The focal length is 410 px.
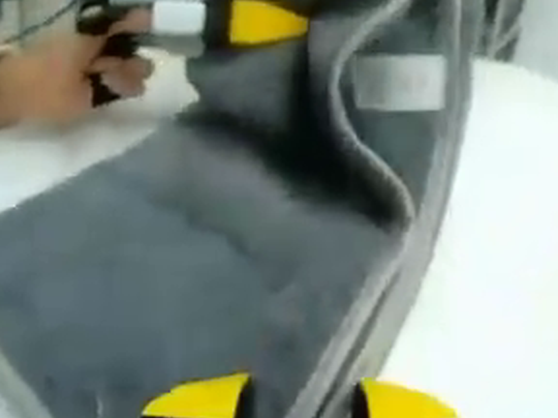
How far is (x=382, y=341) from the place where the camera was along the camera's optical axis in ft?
0.451

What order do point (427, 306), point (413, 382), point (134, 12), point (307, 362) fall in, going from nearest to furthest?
point (307, 362), point (413, 382), point (427, 306), point (134, 12)

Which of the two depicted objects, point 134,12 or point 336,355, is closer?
point 336,355

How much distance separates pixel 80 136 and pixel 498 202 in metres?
0.322

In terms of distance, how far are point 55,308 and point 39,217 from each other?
6.8 cm

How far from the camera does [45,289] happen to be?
143mm

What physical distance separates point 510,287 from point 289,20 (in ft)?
0.647

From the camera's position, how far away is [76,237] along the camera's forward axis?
0.172 meters

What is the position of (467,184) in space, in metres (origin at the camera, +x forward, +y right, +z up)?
(0.288, 0.142, 0.018)

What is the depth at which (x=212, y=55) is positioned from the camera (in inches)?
9.99

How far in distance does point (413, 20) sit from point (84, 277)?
0.186 m

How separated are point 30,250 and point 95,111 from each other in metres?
0.218

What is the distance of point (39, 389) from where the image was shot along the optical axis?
0.352ft

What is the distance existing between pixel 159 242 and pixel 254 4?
0.151 metres

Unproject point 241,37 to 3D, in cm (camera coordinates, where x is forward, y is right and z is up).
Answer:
(23.2, -2.3, 10.3)

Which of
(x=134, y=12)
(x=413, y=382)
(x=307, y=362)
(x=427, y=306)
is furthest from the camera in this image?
(x=134, y=12)

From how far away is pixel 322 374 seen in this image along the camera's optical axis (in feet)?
0.379

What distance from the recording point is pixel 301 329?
0.131m

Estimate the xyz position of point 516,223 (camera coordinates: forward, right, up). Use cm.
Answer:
(24.7, 16.1, -1.1)

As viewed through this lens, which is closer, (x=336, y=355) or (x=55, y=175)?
(x=336, y=355)

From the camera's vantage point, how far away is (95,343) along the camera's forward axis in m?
0.126

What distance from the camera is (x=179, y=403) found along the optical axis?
91mm

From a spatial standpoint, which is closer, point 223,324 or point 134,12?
point 223,324
